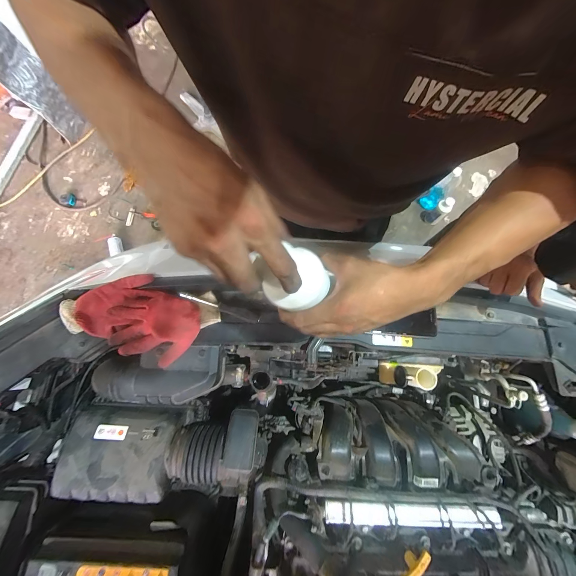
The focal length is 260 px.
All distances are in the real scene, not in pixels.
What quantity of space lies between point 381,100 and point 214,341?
44.0cm

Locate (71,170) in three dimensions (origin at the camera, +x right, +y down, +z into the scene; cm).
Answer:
(-128.0, -69.6, 151.8)

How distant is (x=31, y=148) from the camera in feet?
5.02

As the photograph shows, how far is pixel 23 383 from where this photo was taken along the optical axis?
49.7 centimetres

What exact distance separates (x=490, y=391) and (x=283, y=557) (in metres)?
0.71

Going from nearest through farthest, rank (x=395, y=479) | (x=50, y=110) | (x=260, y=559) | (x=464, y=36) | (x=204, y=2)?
(x=464, y=36)
(x=204, y=2)
(x=260, y=559)
(x=395, y=479)
(x=50, y=110)

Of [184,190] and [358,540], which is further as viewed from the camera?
[358,540]

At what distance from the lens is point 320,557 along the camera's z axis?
39.8 centimetres

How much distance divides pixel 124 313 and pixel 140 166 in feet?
1.20

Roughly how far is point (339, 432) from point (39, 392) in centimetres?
68.9

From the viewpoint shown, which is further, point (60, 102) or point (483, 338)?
point (60, 102)

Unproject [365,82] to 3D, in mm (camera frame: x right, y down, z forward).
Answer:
(59, -157, 196)

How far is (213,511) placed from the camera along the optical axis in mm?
579

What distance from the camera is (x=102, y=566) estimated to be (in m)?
0.41

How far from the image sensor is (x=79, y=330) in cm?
48.3

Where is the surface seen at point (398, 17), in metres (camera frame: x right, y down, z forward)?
(0.066, -0.162, 0.154)

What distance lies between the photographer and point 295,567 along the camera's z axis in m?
0.42

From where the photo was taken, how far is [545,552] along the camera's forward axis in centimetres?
42.2

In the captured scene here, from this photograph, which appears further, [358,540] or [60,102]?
[60,102]

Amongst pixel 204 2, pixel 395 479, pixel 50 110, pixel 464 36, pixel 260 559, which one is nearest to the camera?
pixel 464 36

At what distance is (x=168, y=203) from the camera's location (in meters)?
0.19

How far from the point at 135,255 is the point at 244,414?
0.42 metres

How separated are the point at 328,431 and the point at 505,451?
1.291 ft
